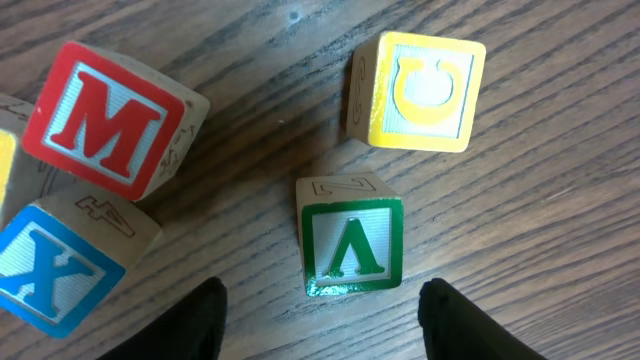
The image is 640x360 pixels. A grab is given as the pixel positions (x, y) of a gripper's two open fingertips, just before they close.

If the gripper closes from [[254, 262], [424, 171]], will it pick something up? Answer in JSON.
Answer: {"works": true}

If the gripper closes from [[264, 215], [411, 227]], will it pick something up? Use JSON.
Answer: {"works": true}

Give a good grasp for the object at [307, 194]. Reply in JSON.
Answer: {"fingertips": [[266, 225], [411, 214]]}

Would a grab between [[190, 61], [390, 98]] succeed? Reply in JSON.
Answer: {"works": false, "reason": "finger_hits_object"}

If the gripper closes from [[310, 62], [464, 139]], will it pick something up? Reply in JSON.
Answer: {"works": true}

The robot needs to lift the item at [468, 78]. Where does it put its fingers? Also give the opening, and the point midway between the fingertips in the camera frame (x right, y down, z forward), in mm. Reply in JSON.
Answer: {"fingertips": [[301, 95], [480, 36]], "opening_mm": 62, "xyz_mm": [23, -38, 105]}

